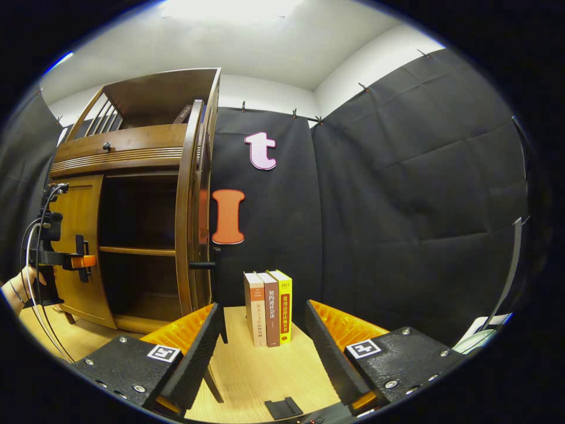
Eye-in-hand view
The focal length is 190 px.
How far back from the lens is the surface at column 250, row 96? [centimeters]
144.2 centimeters
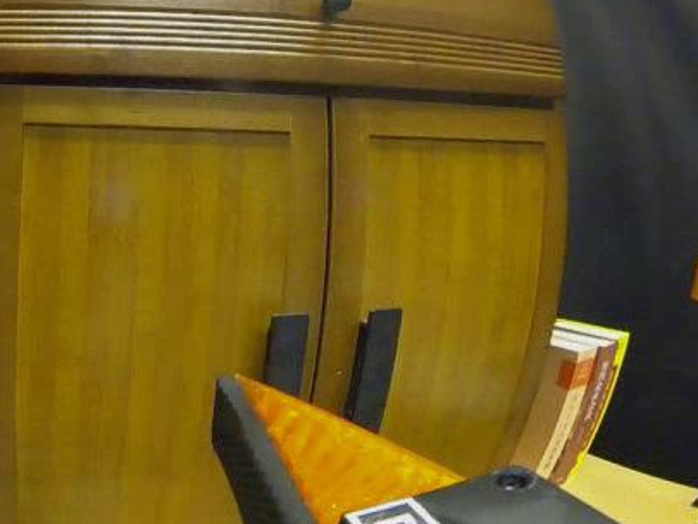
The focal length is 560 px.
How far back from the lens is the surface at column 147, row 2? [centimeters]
35.7 centimeters
